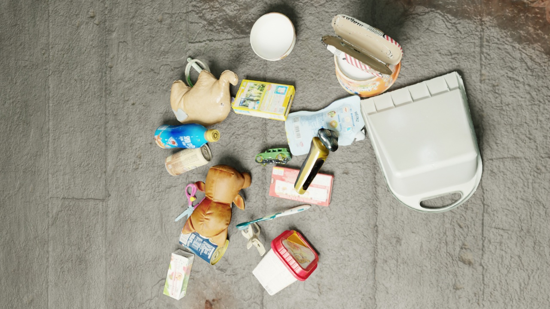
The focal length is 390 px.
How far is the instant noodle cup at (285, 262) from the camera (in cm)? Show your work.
Edges: (260, 283), (309, 243)
Physical size ~ 15.2 cm
Apparent size = sqrt((309 - 260)**2 + (283 - 243)**2) = 63 px
Depth = focal length * physical size / apparent size = 390 * 15.2 / 63 = 94.1 cm
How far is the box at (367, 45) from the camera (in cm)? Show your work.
Edges: (331, 22), (400, 61)
Physical size ~ 15.9 cm
Apparent size = sqrt((400 - 331)**2 + (61 - 22)**2) = 79 px
Depth = focal length * physical size / apparent size = 390 * 15.9 / 79 = 78.5 cm
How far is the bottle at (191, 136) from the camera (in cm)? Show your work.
Edges: (154, 136), (220, 136)
Physical size ~ 17.0 cm
Apparent size = 220 - 154 = 66 px
Depth = focal length * physical size / apparent size = 390 * 17.0 / 66 = 100.5 cm
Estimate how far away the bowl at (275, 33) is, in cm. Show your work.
Edges: (273, 12), (273, 61)
Physical size ~ 12.0 cm
Apparent size = 61 - 12 = 49 px
Depth = focal length * physical size / apparent size = 390 * 12.0 / 49 = 95.5 cm
